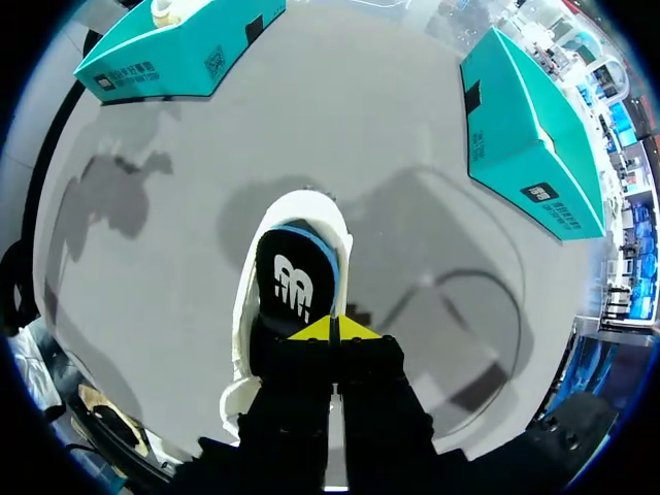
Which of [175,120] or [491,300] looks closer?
[175,120]

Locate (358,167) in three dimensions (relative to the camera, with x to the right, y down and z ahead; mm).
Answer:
(28, -83, 250)

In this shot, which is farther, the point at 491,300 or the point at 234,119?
the point at 491,300

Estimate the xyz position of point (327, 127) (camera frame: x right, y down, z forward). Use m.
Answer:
(-0.009, -0.138, 0.249)

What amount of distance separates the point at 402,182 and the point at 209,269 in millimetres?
252

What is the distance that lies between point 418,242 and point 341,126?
0.173m

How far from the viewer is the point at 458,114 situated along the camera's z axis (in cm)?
28.1

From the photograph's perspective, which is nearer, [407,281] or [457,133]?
[407,281]

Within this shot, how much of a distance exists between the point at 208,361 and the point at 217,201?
198mm

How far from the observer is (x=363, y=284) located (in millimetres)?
239

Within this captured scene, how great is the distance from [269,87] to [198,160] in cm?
14.0

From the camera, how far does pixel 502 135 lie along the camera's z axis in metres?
0.196

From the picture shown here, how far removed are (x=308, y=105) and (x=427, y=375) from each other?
1.312 ft

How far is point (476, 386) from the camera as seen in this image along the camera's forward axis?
248mm

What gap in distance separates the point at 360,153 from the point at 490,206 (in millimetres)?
217

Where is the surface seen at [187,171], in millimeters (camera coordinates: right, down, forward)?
(-187, -83, 222)

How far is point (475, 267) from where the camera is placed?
261 millimetres

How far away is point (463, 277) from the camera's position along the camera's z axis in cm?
25.7

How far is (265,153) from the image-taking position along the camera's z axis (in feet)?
0.778

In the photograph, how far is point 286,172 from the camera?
9.39 inches

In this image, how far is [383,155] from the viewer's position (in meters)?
0.255
